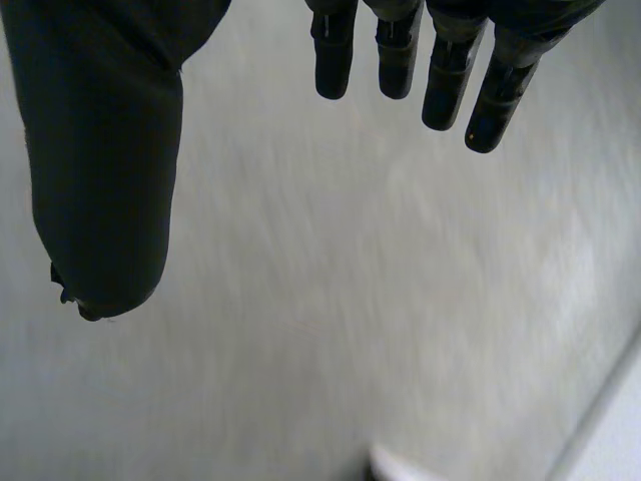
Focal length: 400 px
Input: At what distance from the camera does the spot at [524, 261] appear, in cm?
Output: The depth is 113.9 centimetres.
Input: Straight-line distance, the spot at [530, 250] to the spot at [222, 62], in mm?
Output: That's roughly 974 millimetres.
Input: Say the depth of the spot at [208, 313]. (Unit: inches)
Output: That's 28.5 inches.
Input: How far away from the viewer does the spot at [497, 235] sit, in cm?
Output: It's roughly 105.6 centimetres from the lens.
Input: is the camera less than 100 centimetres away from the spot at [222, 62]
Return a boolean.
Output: True
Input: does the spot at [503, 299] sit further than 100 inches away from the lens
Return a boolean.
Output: False
